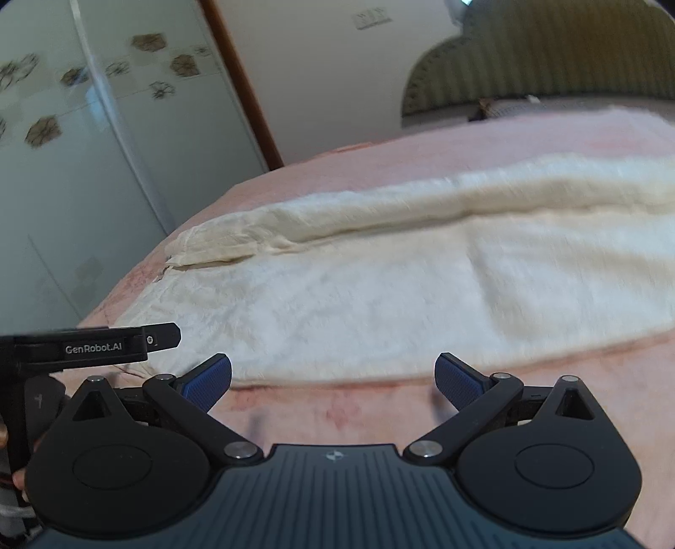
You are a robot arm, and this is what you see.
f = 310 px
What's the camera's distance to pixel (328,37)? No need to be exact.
approx. 123 centimeters
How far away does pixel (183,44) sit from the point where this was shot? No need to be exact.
approx. 104 centimeters
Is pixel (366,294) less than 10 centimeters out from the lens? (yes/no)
no
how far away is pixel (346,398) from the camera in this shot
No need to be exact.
approx. 18 centimeters
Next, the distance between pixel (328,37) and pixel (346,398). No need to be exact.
approx. 172 centimeters
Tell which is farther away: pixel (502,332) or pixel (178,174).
pixel (178,174)
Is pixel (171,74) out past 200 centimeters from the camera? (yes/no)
no
